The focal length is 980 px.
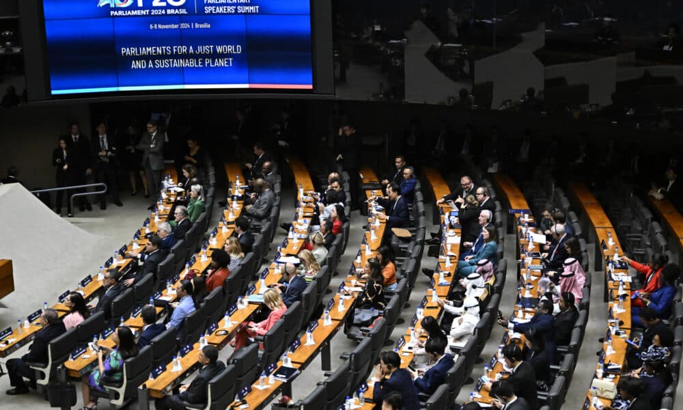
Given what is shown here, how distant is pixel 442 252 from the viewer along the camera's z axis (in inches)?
533

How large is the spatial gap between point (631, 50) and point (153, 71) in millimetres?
8385

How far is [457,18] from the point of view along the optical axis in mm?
16219

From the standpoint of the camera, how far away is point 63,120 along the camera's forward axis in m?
19.2

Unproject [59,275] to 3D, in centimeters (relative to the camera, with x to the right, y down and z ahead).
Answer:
(-437, 109, 1520)

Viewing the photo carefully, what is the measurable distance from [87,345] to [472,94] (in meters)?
7.92

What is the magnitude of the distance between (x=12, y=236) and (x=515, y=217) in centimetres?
774

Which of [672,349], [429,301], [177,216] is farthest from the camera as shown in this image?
[177,216]

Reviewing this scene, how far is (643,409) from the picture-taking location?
28.8 feet

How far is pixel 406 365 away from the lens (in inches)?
407

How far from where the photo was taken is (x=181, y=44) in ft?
57.2

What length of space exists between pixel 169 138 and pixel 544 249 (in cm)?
843

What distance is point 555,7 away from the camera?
1470 centimetres

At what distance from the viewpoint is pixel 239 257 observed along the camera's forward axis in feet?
43.6

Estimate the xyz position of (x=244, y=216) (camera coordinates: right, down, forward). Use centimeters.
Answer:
(-143, 18, 1452)

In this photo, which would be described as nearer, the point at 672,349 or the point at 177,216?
the point at 672,349

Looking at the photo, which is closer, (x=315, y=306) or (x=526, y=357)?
(x=526, y=357)

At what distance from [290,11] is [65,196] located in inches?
215

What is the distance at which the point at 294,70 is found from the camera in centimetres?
1731

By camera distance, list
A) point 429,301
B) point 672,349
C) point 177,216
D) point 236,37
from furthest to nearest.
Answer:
point 236,37
point 177,216
point 429,301
point 672,349

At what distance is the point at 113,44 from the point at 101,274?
219 inches

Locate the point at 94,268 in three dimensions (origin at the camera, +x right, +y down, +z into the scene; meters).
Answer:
(-3.92, 1.01, 15.59)

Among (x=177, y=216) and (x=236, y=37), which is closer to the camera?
(x=177, y=216)
